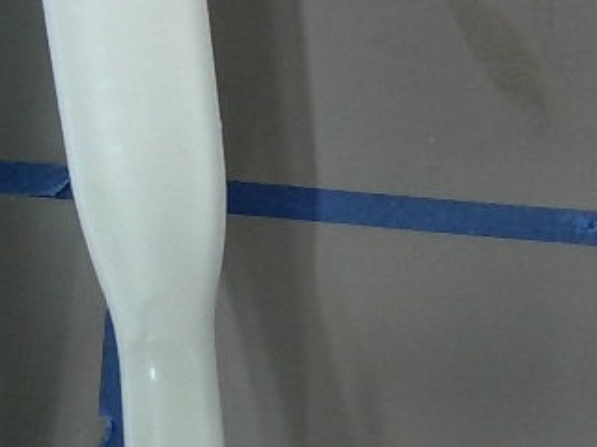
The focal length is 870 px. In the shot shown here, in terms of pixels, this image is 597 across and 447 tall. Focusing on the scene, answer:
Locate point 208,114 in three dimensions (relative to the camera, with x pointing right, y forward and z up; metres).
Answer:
(-0.021, 0.197, 0.025)

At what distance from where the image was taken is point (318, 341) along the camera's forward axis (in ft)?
0.830

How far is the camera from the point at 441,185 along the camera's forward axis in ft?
0.809

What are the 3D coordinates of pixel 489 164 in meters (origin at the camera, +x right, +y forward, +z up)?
(0.054, 0.245, 0.017)

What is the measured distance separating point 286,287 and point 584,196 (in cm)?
8.8

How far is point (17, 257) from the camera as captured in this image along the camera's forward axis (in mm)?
254

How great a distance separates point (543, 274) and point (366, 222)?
0.171ft

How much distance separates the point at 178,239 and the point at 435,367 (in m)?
0.095

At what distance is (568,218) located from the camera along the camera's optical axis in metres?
0.246

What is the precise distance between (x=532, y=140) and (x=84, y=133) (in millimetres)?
124

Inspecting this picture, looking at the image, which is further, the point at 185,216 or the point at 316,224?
the point at 316,224

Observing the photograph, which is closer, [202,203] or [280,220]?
[202,203]

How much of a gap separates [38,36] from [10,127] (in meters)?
0.028

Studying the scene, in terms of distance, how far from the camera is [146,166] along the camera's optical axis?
196 millimetres

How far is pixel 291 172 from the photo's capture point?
0.814 ft

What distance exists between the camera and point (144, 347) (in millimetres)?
196

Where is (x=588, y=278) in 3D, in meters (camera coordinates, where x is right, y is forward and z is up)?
(0.082, 0.248, -0.015)

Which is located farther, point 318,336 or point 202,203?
point 318,336

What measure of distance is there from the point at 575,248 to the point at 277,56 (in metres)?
0.100

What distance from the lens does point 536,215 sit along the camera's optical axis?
24.6cm

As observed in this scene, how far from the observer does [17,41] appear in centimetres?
24.7
